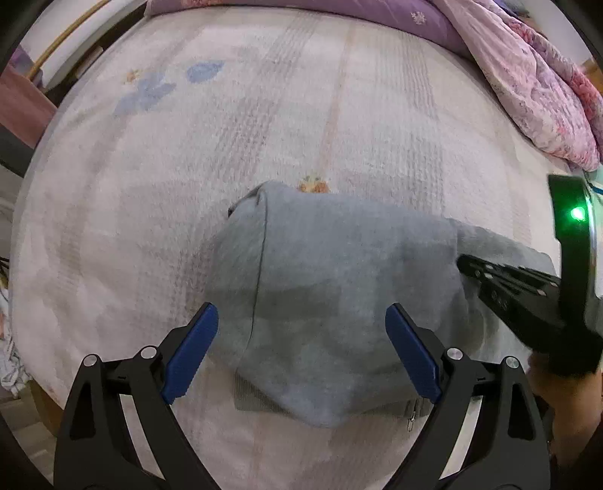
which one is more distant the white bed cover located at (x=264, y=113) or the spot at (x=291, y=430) white bed cover located at (x=264, y=113)
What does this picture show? A grey piece of clothing lies bunched up on a pale, striped cloth surface, with black gripper jaws in front, another black device held by a hand at the right, and patterned fabric at the top.
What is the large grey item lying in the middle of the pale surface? It is a piece of grey fabric that looks like a garment.
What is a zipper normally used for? It is used to fasten and unfasten the edges of clothing or bags.
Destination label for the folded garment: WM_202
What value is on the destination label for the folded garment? WM_202
